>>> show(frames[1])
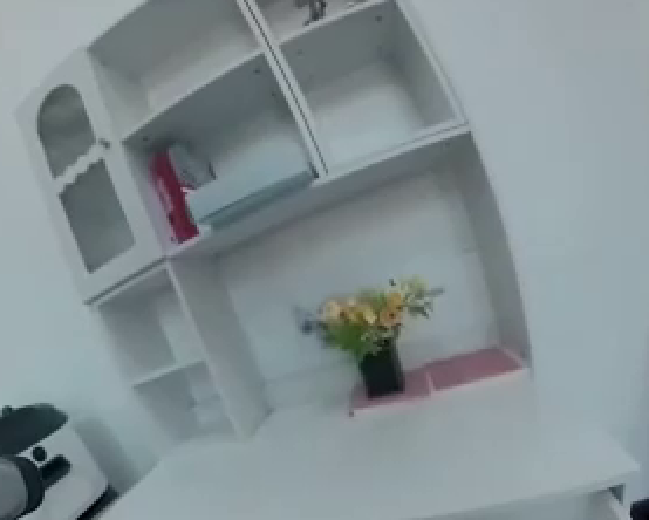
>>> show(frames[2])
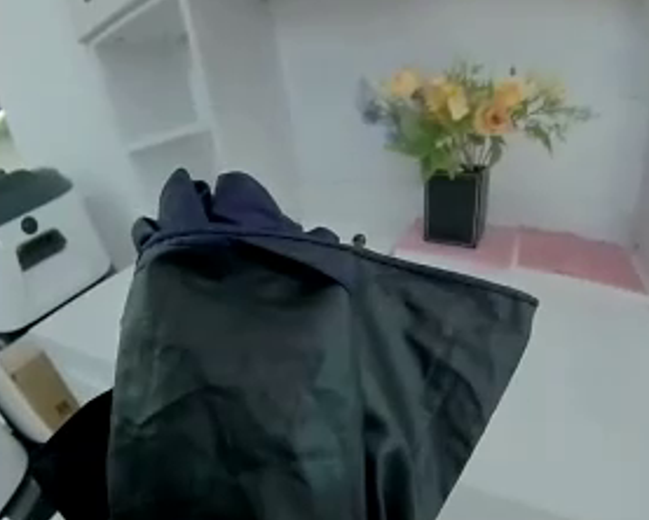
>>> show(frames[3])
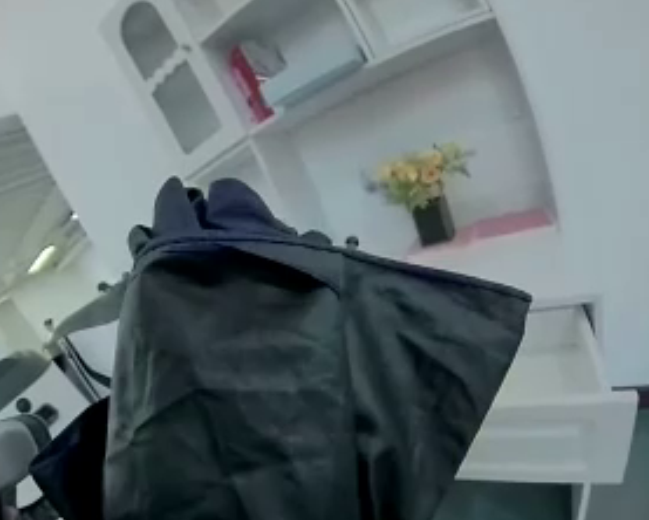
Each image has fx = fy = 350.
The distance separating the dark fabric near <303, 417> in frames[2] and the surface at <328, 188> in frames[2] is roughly seventy-eight centimetres.
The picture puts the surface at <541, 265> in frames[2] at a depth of fifty-two centimetres.
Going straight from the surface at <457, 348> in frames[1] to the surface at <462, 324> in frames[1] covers six centimetres.
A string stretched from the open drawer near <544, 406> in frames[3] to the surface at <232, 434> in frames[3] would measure forty-three centimetres.
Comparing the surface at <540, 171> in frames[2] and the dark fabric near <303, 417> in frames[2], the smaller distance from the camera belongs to the dark fabric near <303, 417> in frames[2].
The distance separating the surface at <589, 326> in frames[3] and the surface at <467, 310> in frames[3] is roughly sixty-one centimetres.
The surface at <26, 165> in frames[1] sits one hundred eleven centimetres from the camera.
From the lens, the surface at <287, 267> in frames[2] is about nine centimetres away.
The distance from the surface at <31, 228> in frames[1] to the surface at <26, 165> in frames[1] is twenty-five centimetres.
